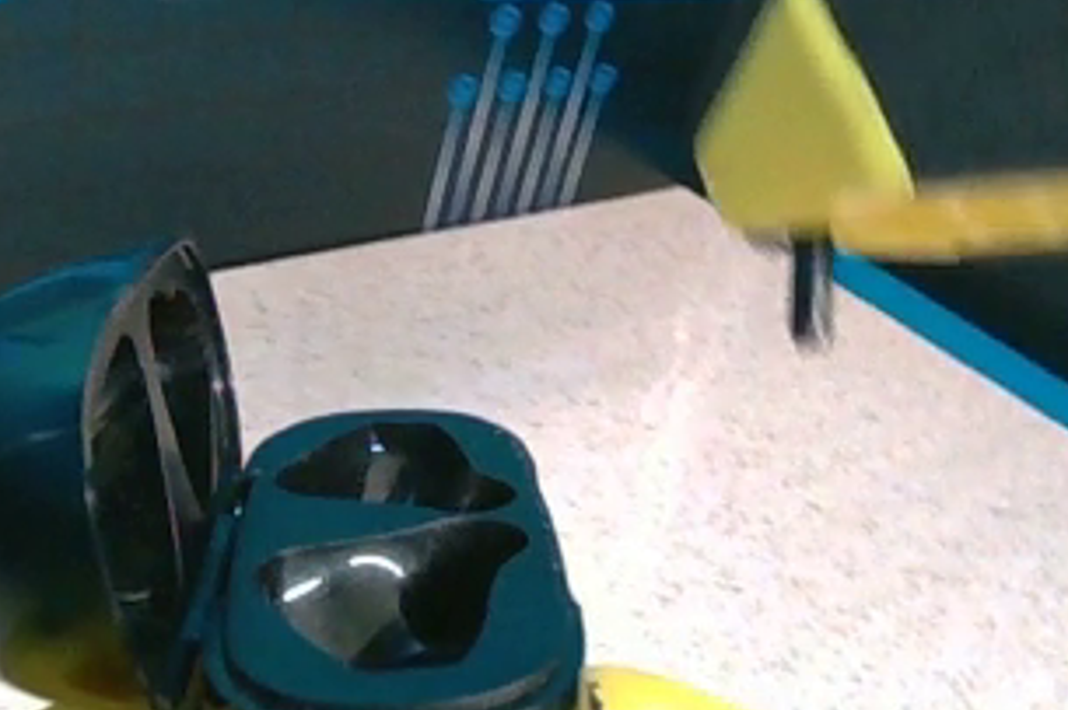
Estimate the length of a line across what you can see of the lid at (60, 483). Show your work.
Actual size ≈ 2.5 cm
Edges: (30, 286), (94, 697)
Size in pixels = √((94 − 30)² + (697 − 286)²) = 416 px
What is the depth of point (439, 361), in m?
0.653
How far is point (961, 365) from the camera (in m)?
0.773
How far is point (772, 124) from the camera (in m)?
0.200
